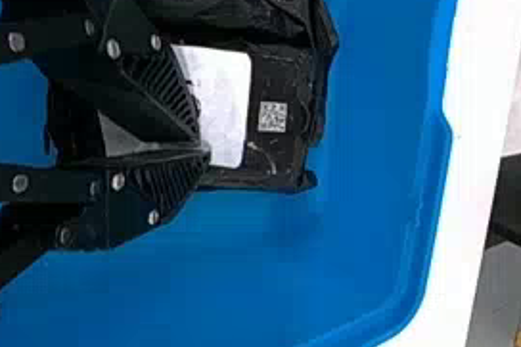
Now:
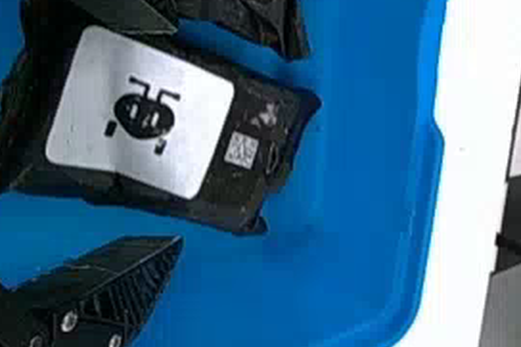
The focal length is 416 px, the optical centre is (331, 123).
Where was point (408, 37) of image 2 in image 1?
[419, 30]
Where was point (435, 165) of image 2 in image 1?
[443, 158]
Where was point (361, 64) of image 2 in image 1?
[368, 55]
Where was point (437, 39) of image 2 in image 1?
[448, 32]
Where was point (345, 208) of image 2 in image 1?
[350, 198]
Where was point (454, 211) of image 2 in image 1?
[451, 199]
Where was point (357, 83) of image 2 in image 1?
[364, 74]
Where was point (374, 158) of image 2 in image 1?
[381, 150]
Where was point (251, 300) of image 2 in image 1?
[259, 290]
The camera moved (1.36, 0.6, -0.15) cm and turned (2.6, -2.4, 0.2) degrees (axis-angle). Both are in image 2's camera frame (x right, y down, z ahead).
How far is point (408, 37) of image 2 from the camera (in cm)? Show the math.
In image 1: (419, 30)
Lens distortion: small
With the camera's turn undone = (419, 30) rotated by (-2.6, 2.4, -0.2) degrees = (436, 48)
Disparity in x = 436 - 408 = 28 px
Pixels from centre = 436 - 331 = 105 px
Depth = (focal length · move right - pixels from centre · move ahead) / disparity = (416 · 1.36 - 105 · (-0.15)) / 28 = (565.76 - (-15.75)) / 28 = 581.51 / 28 = 20.8 cm
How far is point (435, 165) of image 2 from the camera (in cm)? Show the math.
In image 1: (443, 158)
Lens distortion: small
With the camera's turn undone = (443, 158) rotated by (-2.6, 2.4, -0.2) degrees = (463, 177)
Disparity in x = 463 - 435 = 28 px
Pixels from centre = 463 - 331 = 132 px
Depth = (focal length · move right - pixels from centre · move ahead) / disparity = (416 · 1.36 - 132 · (-0.15)) / 28 = (565.76 - (-19.8)) / 28 = 585.56 / 28 = 20.9 cm
